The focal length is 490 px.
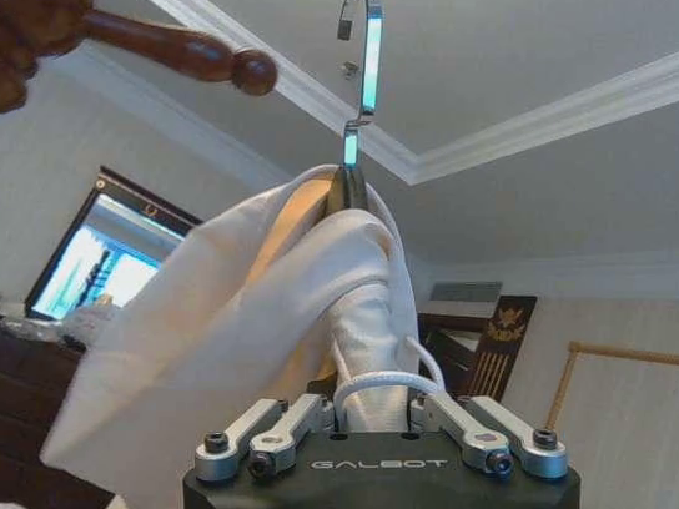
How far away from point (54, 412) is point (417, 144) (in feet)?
7.680

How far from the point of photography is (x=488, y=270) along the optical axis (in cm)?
349.5

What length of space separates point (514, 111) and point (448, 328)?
188.8cm

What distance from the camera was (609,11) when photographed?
60.97 inches

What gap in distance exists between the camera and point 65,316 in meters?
2.715

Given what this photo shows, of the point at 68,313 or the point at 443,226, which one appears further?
the point at 443,226

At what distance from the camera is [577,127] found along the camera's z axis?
75.17 inches

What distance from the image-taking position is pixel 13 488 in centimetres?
231.3

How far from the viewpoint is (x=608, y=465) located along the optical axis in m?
2.141

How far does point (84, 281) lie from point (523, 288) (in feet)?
8.886

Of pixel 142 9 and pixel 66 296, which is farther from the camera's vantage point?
pixel 66 296

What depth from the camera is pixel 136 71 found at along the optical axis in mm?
3065

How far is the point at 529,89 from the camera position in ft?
6.509

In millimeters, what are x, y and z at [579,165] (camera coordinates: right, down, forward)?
(1014, -376, 2089)

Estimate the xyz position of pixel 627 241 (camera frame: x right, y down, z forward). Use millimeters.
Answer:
(1451, -65, 2476)

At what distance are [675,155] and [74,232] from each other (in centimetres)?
301.7

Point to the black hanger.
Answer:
(345, 190)

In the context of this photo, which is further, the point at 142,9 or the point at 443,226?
the point at 443,226
